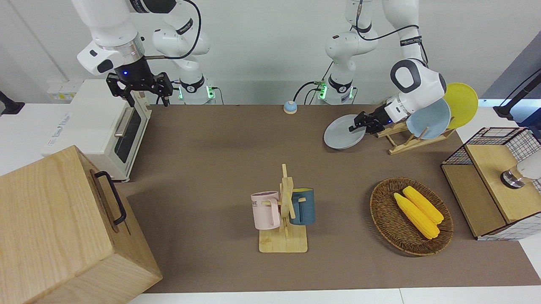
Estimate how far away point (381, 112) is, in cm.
95.6
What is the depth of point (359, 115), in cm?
100.0
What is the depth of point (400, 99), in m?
0.903
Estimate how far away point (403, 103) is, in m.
0.893
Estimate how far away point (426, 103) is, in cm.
86.3
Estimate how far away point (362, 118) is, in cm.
98.2
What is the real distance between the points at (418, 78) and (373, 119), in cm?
20.9
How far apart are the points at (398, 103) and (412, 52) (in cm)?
20.8
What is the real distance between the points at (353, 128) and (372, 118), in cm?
8.7
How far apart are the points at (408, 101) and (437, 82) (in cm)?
9.8
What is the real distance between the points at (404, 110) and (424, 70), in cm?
14.1
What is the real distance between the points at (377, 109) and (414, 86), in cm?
15.3
